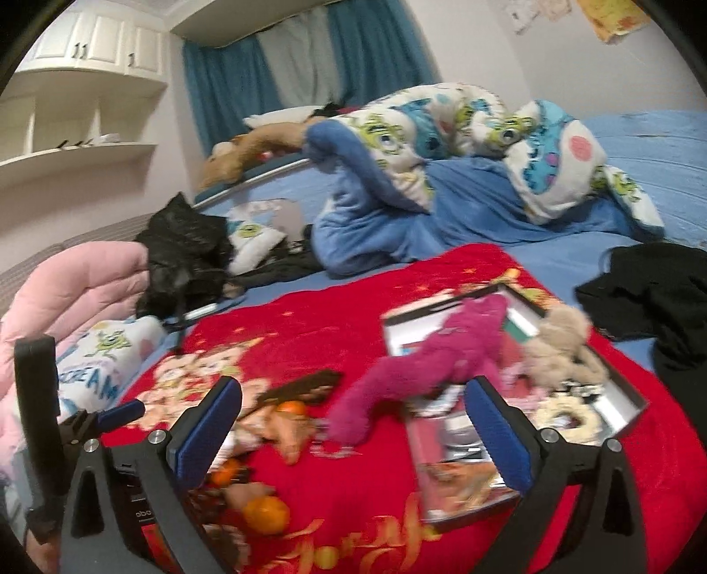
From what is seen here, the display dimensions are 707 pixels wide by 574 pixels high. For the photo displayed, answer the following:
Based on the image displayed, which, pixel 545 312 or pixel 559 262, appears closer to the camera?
pixel 545 312

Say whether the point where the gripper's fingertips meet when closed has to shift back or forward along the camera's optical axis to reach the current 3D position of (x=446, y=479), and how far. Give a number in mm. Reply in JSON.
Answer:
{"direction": "forward", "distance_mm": 25}

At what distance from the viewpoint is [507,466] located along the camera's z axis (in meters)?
0.066

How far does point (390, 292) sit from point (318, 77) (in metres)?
1.792

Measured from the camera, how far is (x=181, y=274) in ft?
2.937

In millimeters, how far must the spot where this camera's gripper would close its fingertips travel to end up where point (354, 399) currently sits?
149

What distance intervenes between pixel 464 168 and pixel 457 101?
0.344 metres

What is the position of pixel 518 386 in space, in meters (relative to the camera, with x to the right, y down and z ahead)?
(0.174, 0.091, 0.237)

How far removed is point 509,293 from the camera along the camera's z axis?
0.376m

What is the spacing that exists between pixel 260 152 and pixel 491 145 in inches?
42.12

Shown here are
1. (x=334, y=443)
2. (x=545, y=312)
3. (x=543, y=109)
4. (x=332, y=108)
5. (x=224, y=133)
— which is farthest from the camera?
(x=224, y=133)

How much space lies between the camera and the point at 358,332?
490 mm

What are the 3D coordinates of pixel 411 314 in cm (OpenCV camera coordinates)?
(9.1, 2.3, 41.3)

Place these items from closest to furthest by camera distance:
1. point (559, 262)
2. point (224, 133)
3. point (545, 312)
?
point (545, 312)
point (559, 262)
point (224, 133)

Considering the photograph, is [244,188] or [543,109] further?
[244,188]

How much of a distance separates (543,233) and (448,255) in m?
0.333

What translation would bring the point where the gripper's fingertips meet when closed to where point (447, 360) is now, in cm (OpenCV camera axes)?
(9.1, 2.2, 11.8)

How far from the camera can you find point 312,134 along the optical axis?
30.50 inches

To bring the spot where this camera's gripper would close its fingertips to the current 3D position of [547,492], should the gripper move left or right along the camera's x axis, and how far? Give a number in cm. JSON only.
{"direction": "right", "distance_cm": 4.8}

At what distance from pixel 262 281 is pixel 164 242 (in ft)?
1.629

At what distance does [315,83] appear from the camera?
57.27 inches

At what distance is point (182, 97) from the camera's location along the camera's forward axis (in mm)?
1144

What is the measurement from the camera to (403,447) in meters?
0.237

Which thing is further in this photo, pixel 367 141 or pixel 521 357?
pixel 367 141

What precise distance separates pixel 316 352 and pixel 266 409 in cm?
18.3

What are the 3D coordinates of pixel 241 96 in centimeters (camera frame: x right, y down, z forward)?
(-85.2, -156.9, 153.0)

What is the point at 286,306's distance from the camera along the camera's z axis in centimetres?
70.2
